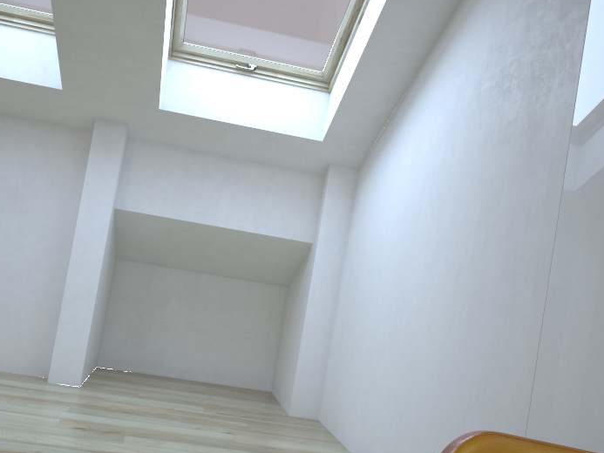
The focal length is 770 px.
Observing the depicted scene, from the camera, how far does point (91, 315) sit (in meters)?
4.95

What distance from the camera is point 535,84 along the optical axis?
276 centimetres

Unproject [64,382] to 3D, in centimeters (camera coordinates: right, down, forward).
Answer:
(-151, 99, 490)

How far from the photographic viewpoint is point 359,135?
16.1 feet

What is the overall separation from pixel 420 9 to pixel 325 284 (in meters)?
2.04

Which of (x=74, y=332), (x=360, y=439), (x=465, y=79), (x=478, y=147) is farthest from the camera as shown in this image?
(x=74, y=332)

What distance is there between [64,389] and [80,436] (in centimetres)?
120

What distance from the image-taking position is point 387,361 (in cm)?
387

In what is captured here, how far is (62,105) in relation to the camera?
494 centimetres

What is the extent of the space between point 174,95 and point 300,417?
225 cm

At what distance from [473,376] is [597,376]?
82 cm

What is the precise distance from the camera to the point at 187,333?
6033mm

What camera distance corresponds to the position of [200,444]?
12.5 ft

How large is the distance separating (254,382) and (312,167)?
187 cm

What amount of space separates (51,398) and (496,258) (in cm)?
279

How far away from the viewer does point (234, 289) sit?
611cm

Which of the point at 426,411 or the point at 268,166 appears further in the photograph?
the point at 268,166

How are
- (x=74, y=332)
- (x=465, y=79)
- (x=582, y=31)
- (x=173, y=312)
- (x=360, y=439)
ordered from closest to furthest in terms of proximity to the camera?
(x=582, y=31), (x=465, y=79), (x=360, y=439), (x=74, y=332), (x=173, y=312)

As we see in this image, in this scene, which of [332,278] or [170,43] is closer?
[170,43]

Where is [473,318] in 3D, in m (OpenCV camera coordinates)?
(0.65, 0.35, 2.91)

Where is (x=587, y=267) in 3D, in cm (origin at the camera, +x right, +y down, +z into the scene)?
(81, 12, 217)

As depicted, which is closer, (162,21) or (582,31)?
(582,31)

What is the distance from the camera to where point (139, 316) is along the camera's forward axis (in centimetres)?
598
